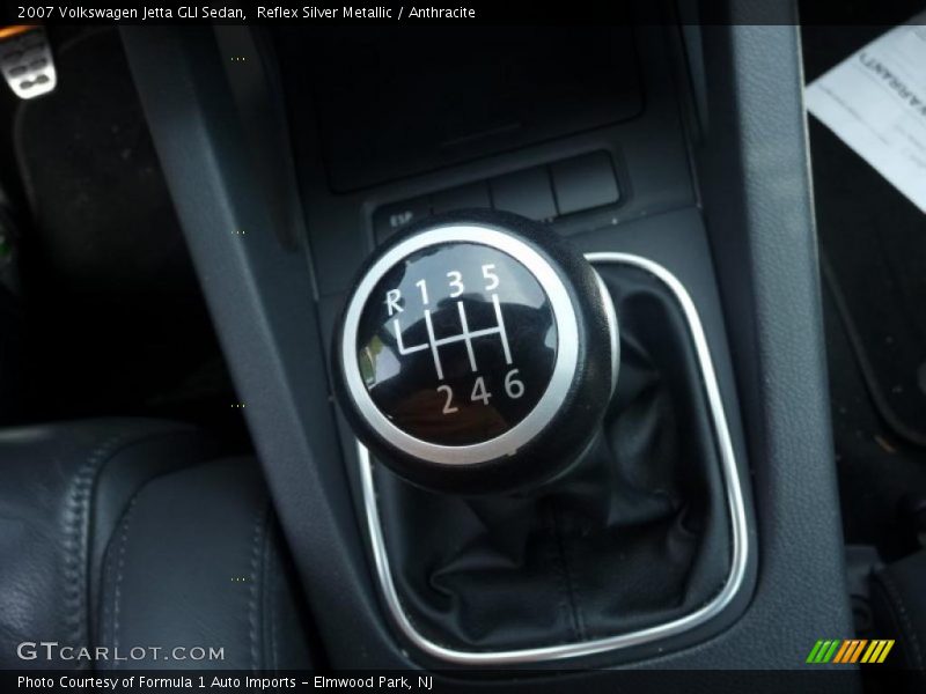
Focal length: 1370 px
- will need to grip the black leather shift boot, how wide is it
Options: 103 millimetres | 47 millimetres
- 103 millimetres
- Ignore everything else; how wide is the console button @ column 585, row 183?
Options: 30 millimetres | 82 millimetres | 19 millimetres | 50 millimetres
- 19 millimetres
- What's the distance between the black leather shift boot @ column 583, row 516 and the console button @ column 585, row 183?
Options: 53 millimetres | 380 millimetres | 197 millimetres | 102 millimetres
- 102 millimetres
